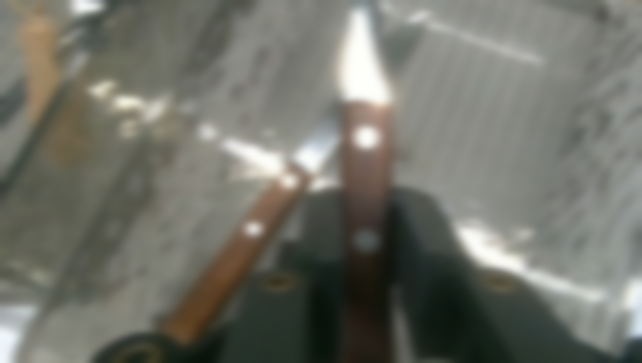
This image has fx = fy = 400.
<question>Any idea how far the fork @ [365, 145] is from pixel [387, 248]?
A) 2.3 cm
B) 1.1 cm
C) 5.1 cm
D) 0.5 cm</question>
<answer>A</answer>
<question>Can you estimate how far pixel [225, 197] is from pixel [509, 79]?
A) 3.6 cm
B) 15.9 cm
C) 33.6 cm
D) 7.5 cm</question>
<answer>B</answer>
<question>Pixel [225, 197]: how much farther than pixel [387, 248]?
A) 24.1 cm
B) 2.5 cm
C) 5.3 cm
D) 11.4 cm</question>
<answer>D</answer>
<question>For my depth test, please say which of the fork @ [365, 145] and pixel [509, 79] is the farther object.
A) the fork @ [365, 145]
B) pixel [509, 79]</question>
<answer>B</answer>
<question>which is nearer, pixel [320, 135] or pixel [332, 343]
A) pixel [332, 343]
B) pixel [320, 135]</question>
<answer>A</answer>
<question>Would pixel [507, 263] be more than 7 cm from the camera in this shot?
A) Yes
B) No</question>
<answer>A</answer>
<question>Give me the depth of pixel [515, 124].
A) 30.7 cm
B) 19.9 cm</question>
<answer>B</answer>
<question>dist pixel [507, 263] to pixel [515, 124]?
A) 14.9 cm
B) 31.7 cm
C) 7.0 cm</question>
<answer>C</answer>
